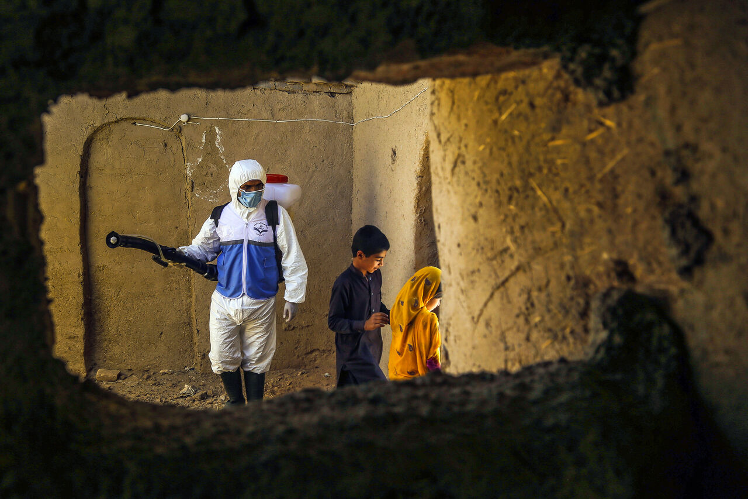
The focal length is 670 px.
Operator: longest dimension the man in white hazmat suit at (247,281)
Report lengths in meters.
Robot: 1.73 metres
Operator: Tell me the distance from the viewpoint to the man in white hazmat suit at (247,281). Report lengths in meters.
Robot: 4.75 metres
